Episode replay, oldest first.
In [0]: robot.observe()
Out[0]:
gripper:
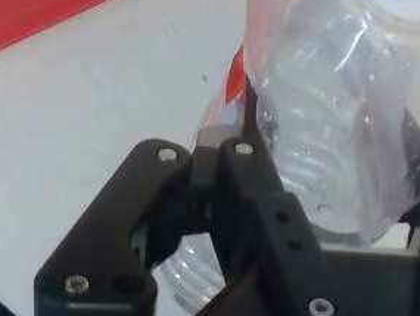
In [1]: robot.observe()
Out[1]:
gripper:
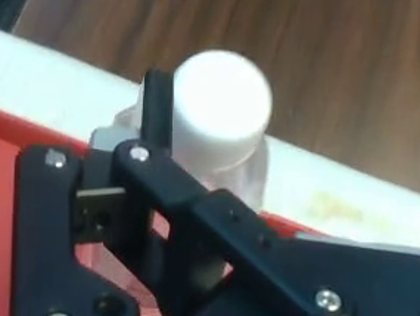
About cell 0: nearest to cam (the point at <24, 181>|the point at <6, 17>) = The point at <6, 17>
